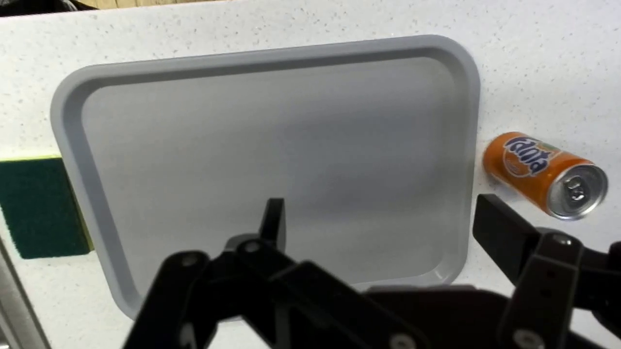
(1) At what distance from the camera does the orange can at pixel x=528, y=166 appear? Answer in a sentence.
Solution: Relative to the camera, the orange can at pixel x=528, y=166 sits at a depth of 327 millimeters.
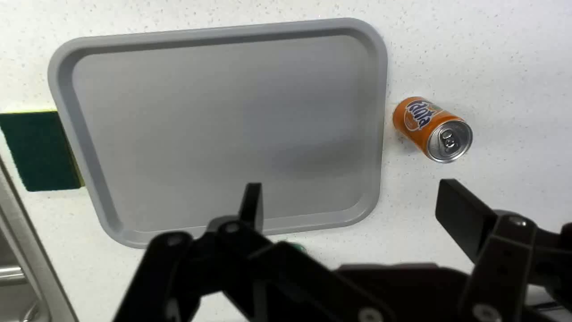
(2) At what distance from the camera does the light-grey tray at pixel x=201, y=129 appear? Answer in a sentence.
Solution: Relative to the camera, the light-grey tray at pixel x=201, y=129 sits at a depth of 444 millimeters.
